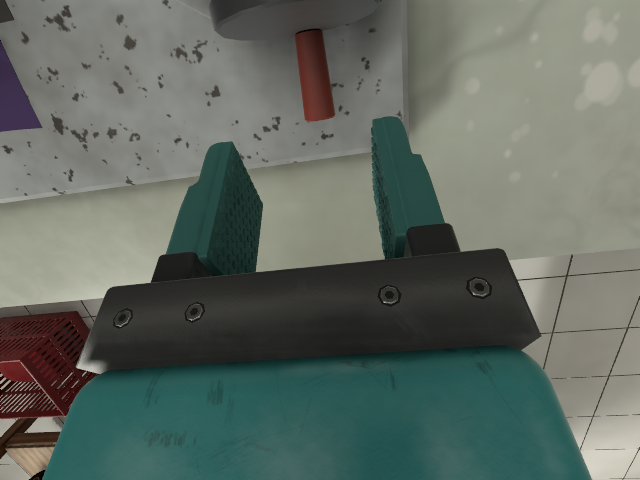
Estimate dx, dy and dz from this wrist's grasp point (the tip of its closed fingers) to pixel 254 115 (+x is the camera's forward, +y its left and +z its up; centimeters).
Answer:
(11.4, 4.8, 6.9)

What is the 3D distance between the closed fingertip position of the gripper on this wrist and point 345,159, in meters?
0.158

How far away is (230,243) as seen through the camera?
0.333 ft

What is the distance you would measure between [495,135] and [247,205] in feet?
0.788

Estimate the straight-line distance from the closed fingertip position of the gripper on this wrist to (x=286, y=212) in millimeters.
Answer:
179

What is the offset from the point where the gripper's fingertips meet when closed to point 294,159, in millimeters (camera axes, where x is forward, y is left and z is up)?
(129, 17, 38)

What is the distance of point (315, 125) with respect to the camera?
0.242m

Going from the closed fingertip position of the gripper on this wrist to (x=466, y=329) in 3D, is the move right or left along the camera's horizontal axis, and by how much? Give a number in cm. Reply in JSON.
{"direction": "right", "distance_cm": 3.2}

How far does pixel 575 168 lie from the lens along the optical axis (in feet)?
0.886

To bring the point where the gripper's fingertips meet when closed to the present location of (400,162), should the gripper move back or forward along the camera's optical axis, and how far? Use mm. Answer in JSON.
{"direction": "back", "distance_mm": 34}

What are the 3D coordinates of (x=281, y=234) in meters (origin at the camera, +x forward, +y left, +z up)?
(0.316, 0.040, 0.006)

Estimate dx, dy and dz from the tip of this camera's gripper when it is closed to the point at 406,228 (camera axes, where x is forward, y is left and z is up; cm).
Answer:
(-4.7, -2.7, -2.7)

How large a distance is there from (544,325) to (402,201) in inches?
65.61

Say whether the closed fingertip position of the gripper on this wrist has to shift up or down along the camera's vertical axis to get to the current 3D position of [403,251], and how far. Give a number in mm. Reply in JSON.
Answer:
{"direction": "down", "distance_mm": 34}

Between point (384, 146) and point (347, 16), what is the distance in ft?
0.377

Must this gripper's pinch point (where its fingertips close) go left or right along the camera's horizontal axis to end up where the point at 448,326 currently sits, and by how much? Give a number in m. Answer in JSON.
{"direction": "right", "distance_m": 0.029}

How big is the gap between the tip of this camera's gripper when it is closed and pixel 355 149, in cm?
13.3

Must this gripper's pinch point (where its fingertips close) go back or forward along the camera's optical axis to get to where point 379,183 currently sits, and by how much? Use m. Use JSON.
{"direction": "back", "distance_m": 0.025}

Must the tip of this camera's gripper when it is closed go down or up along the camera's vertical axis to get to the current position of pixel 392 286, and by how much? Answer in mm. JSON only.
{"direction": "down", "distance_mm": 40}

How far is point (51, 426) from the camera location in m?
1.946
